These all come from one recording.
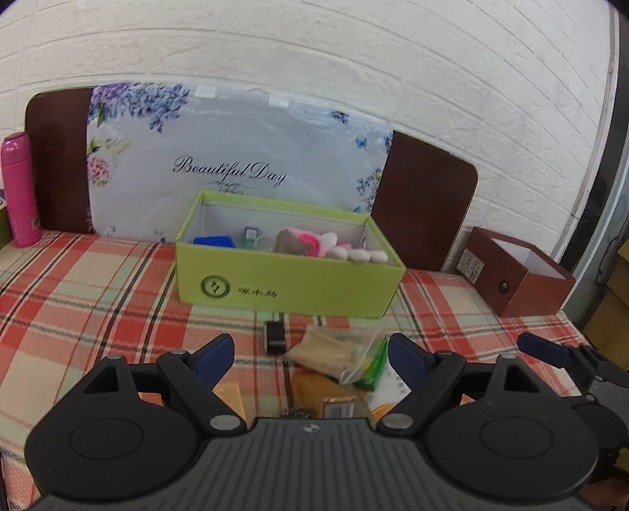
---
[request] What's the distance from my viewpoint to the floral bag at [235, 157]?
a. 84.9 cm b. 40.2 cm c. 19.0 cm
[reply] b
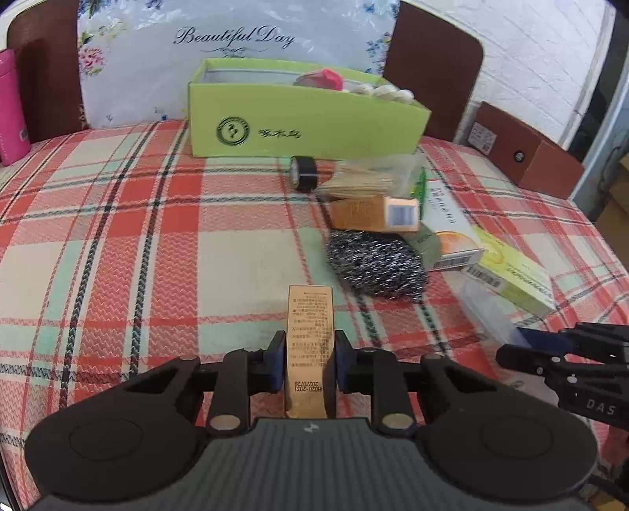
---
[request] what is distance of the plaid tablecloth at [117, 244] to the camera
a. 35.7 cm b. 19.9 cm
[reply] b
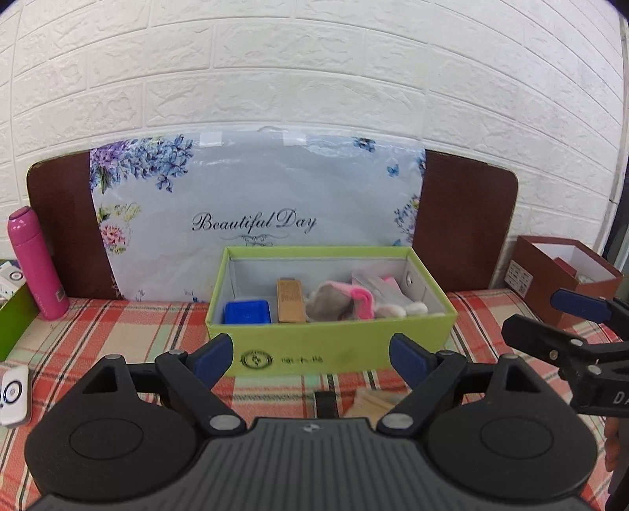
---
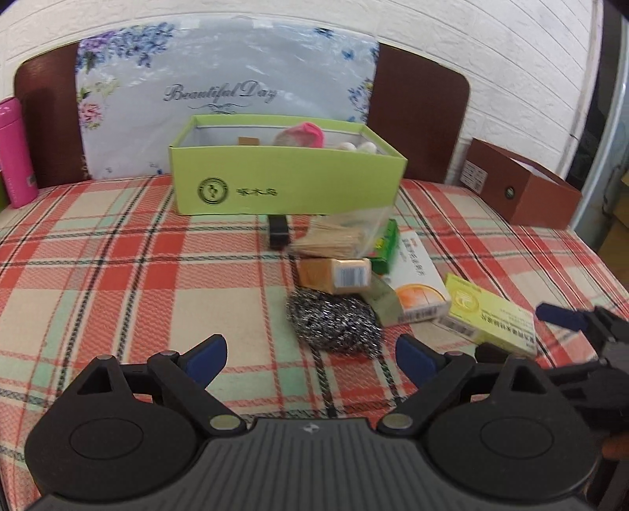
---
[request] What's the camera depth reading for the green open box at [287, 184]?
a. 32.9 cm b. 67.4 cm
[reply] a
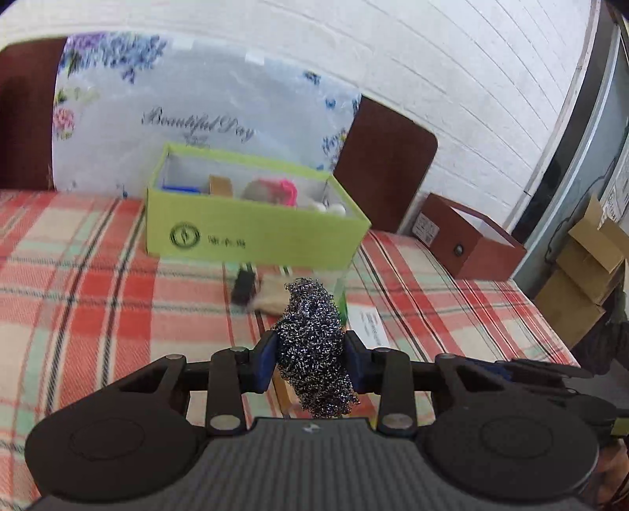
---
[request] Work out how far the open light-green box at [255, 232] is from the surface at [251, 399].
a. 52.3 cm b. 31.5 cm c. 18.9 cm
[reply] c
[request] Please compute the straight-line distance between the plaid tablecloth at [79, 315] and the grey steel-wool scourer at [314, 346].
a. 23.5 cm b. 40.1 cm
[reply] a
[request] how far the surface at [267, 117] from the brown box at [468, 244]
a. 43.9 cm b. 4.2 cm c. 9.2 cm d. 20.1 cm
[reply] a
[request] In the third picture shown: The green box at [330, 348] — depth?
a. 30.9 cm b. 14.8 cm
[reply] a
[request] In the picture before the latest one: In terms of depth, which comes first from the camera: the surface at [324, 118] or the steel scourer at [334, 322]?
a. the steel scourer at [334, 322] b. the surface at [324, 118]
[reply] a
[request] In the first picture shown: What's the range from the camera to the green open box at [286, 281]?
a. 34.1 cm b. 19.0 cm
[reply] a
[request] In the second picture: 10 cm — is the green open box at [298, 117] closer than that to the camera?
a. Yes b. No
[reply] b
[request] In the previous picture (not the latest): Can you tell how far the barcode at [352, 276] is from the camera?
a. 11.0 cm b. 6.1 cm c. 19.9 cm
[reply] c
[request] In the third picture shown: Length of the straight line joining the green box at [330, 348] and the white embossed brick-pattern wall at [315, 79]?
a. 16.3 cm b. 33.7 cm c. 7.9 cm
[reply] b
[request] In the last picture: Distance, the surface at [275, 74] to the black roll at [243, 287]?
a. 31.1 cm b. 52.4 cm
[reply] a
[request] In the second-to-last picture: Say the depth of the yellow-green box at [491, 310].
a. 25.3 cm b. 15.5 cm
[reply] a
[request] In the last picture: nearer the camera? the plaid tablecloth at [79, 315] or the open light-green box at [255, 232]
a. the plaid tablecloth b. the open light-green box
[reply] a
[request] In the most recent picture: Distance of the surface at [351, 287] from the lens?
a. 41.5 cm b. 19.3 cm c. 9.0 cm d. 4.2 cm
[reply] a
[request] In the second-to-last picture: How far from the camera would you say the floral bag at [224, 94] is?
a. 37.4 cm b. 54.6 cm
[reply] a
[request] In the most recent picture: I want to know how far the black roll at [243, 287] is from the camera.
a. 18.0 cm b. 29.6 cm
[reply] b
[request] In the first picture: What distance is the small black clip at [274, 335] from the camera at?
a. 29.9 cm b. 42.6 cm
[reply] a
